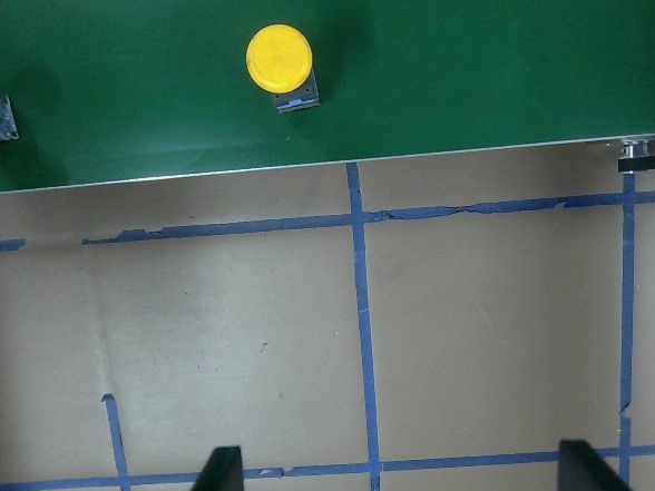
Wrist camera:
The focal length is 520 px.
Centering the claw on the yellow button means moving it 6 cm to the left and 17 cm up.
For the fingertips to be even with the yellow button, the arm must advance 19 cm.
